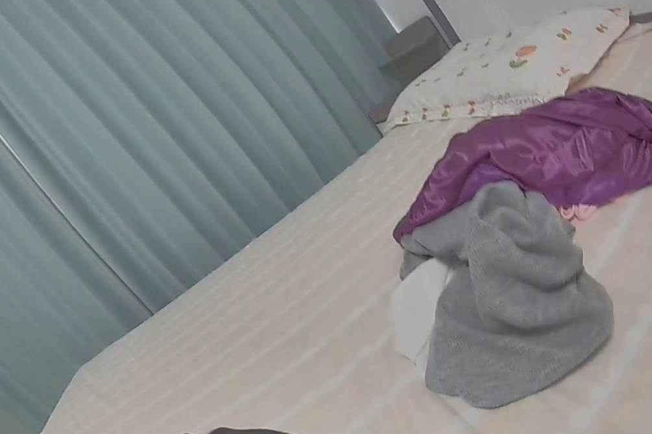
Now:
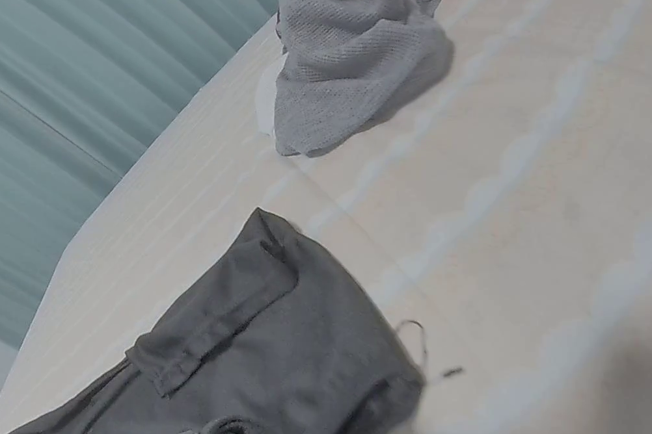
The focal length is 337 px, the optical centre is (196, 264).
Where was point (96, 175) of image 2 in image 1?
[122, 303]
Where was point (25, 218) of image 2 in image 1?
[37, 327]
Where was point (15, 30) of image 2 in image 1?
[76, 140]
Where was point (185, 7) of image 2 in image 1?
[243, 156]
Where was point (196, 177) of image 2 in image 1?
[294, 373]
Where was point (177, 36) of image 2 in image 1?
[230, 182]
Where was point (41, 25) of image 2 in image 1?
[102, 142]
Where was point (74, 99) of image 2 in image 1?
[117, 222]
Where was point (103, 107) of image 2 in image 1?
[145, 237]
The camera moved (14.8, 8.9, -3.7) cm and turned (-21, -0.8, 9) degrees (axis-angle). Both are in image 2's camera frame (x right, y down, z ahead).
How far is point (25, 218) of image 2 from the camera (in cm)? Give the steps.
Same point in image 1: (37, 327)
Lens distortion: too large to triangulate
Depth ≈ 168.8 cm
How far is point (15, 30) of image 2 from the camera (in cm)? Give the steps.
Same point in image 1: (76, 140)
Lens distortion: too large to triangulate
Depth ≈ 114.0 cm
